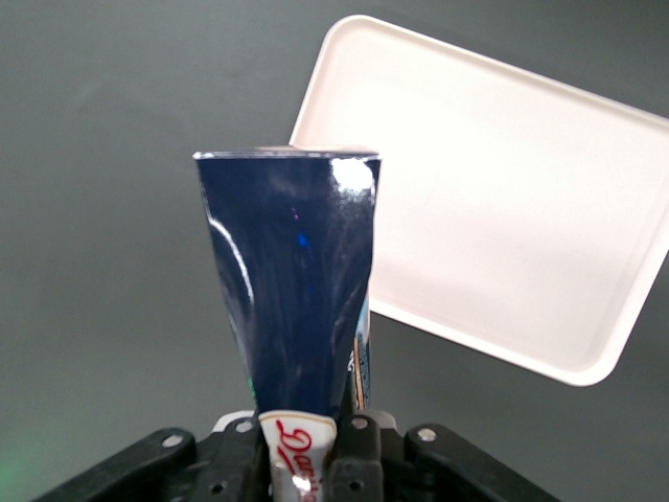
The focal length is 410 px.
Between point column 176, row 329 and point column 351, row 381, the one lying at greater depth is point column 176, row 329.
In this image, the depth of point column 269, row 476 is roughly 11.4 cm.
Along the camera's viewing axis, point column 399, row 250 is 39.7 cm out.
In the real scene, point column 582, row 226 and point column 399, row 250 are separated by 17.4 cm, point to point.
